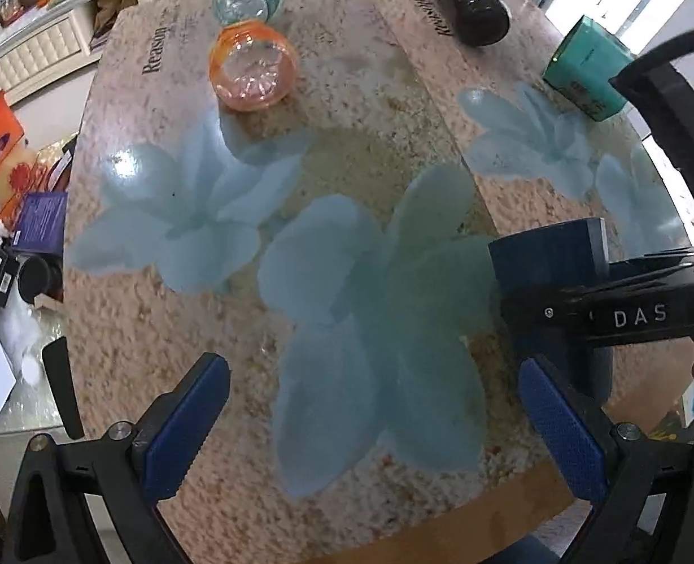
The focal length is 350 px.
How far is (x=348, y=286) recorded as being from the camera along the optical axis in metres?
0.217

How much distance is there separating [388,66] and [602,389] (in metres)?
0.312

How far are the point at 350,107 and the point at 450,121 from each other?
0.088 metres

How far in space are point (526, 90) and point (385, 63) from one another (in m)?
0.161

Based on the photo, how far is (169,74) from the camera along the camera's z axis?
0.821 ft

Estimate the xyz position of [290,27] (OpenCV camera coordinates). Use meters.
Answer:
(-0.065, -0.255, 0.281)

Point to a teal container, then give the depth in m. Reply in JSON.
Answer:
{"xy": [586, 73], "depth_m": 0.247}

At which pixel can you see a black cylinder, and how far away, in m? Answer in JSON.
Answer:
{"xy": [466, 3], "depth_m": 0.258}

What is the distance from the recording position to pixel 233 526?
16.7 centimetres

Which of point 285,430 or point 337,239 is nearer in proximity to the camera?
point 285,430

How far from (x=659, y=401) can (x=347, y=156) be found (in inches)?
14.45

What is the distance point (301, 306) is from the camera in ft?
0.689

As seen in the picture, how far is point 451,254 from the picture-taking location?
23.1 cm

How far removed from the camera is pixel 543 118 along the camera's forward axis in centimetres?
28.7

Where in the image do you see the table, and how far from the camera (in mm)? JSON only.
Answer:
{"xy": [363, 130], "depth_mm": 251}

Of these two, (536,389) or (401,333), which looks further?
(401,333)

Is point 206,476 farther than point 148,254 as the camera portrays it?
No

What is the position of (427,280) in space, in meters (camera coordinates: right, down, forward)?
(0.052, -0.001, 0.224)

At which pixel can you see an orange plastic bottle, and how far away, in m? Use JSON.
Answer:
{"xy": [253, 69], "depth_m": 0.208}

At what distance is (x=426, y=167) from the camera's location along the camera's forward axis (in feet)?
0.814

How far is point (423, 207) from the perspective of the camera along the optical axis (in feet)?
0.781
